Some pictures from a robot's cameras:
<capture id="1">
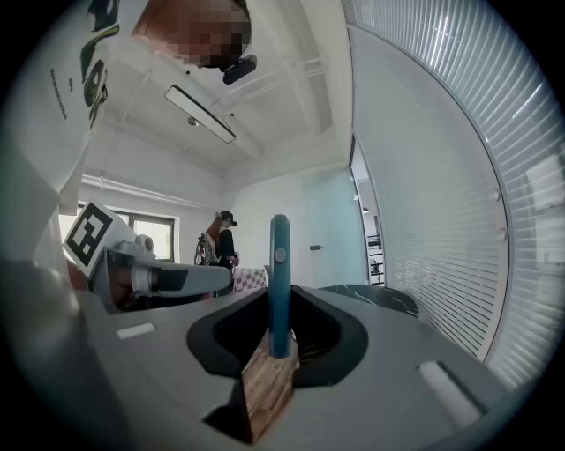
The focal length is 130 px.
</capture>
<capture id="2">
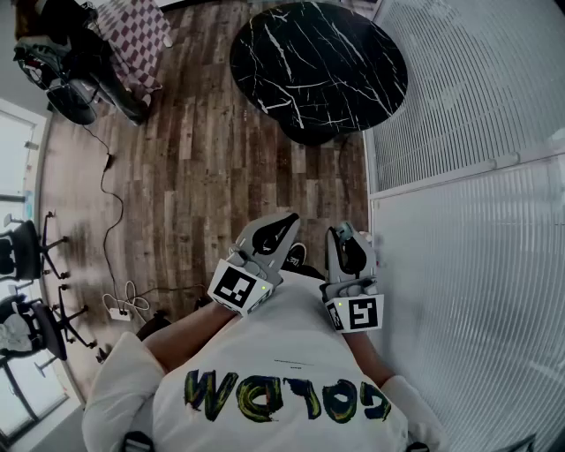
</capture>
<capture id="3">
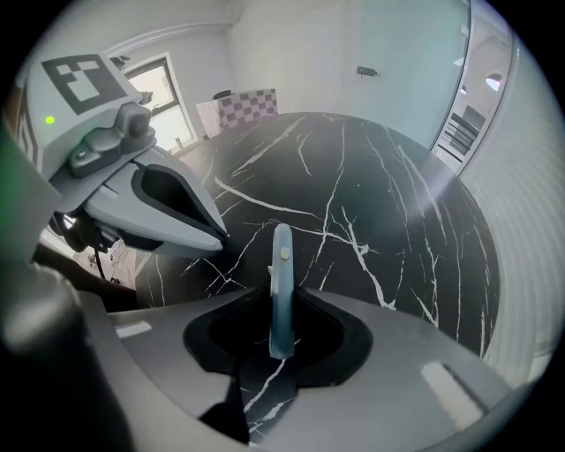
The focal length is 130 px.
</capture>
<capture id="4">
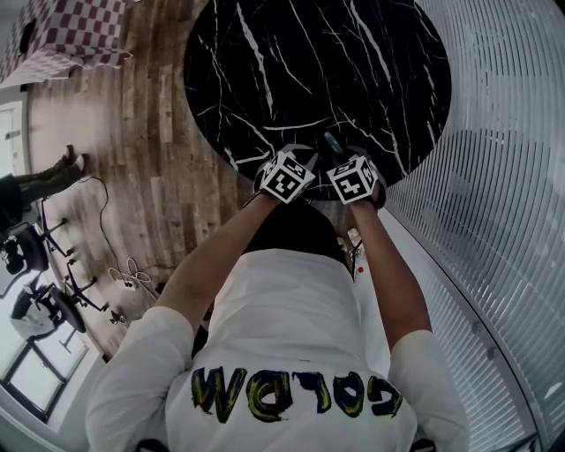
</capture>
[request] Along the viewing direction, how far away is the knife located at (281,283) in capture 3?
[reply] 0.10 m
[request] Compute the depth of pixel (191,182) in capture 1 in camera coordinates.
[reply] 2.64 m
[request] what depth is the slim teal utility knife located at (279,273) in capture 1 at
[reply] 0.10 m
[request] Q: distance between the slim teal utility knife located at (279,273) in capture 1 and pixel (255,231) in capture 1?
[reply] 2.77 m
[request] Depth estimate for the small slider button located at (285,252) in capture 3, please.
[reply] 0.11 m
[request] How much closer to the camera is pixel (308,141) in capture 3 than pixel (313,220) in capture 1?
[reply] 2.08 m
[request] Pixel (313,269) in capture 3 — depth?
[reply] 0.12 m
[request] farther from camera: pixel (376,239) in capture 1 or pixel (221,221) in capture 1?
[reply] pixel (376,239) in capture 1
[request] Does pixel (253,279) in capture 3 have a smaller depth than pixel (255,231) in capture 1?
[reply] yep
